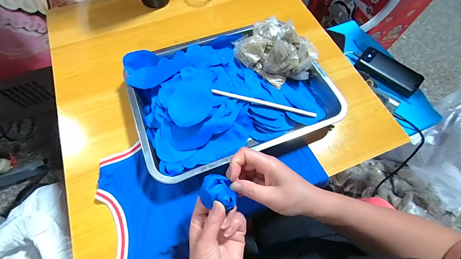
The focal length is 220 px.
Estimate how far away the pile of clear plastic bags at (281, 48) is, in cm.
42.1
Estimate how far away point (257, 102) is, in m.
0.380
